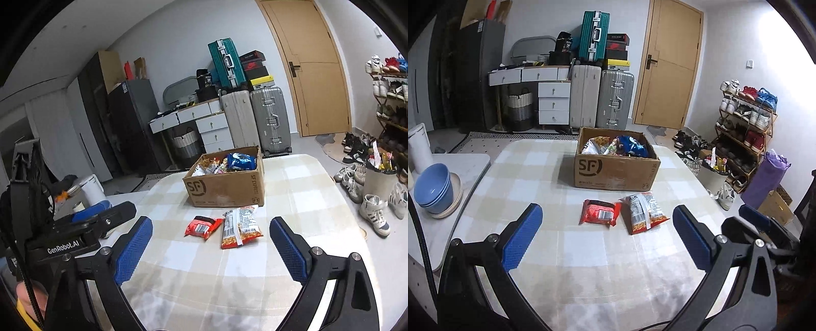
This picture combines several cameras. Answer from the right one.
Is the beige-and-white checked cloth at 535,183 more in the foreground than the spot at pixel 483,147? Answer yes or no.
Yes.
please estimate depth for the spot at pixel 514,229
About 2.9 inches.
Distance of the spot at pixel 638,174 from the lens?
About 16.0 inches.
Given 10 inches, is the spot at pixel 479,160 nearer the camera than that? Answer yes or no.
No.
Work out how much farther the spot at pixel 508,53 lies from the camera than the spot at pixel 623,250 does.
About 48.8 inches.
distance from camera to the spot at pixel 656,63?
About 83.2 inches.
